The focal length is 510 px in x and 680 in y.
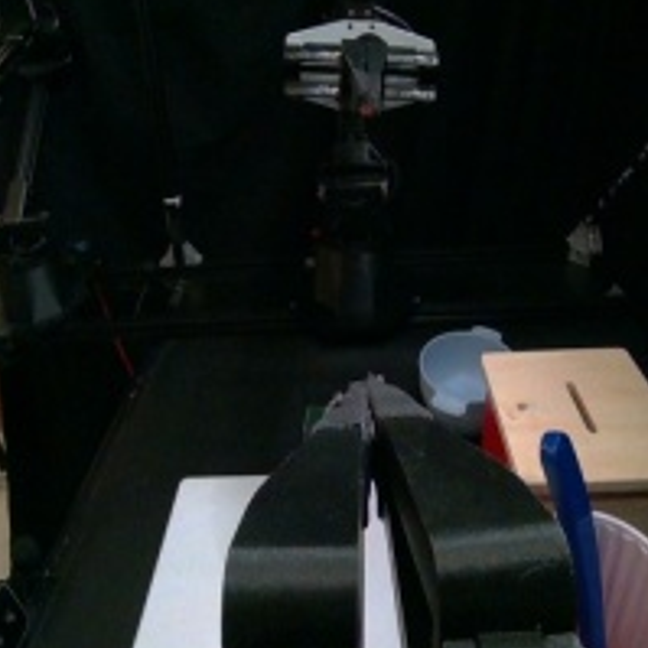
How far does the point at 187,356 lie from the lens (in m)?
0.704

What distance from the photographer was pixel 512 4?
0.773 metres

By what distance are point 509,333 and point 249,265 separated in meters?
0.433

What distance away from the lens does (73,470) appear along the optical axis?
0.970 meters

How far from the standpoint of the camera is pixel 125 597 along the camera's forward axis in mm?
433

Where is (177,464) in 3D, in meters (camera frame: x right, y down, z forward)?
(-0.156, 0.113, 0.550)

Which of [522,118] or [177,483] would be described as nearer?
[177,483]

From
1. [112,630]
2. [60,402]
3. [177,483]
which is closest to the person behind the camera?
[112,630]

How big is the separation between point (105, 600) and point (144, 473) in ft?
0.406

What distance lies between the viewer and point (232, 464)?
0.546m

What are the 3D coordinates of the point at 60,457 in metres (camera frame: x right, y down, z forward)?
(-0.490, 0.187, 0.962)

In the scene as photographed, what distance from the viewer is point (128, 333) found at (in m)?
0.742

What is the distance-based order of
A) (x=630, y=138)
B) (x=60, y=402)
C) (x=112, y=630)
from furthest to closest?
(x=60, y=402), (x=630, y=138), (x=112, y=630)

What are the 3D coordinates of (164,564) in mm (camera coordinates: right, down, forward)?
(-143, 162, 458)

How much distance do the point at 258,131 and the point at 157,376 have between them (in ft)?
1.145

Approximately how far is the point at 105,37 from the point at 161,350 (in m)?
0.395

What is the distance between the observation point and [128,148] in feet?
2.834

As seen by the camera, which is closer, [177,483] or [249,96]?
[177,483]

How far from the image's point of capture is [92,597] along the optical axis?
433 mm

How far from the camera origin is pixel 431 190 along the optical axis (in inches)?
34.21

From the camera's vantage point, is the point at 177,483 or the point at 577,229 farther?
the point at 577,229

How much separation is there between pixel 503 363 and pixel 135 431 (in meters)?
0.407

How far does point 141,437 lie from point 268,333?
21.4 centimetres
